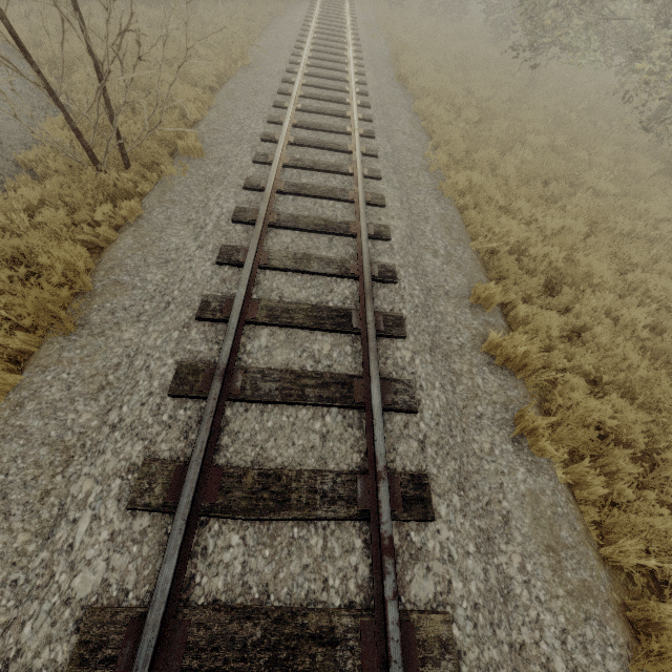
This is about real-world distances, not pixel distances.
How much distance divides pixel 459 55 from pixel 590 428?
743 inches

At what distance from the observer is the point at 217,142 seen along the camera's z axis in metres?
7.05

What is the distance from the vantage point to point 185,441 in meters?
3.03

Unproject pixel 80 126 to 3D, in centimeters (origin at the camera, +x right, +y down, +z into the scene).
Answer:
(-530, -434, 696)

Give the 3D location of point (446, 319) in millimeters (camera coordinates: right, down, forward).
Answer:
(1534, -225, 4652)

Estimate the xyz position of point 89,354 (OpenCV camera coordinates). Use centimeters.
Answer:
(-265, 20, 361)

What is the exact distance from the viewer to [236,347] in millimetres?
3645

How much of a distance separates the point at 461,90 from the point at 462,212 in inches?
309

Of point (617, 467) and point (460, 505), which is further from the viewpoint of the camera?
point (617, 467)

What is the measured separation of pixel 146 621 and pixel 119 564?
531 millimetres

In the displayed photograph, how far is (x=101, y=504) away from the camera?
2654 millimetres

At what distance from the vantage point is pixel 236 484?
9.23 ft

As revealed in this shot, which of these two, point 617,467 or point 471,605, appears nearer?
point 471,605

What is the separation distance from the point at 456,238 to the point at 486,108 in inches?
336

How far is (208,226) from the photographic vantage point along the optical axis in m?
5.07

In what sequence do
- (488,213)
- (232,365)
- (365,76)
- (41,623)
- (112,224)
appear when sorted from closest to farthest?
(41,623) < (232,365) < (112,224) < (488,213) < (365,76)

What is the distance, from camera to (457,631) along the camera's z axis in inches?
96.4

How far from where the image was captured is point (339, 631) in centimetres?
232

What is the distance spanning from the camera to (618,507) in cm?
390

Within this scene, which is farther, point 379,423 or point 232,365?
point 232,365

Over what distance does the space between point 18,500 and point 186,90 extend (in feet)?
31.3

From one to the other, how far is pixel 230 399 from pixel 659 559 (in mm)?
4762

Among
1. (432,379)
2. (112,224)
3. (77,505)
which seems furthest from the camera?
(112,224)
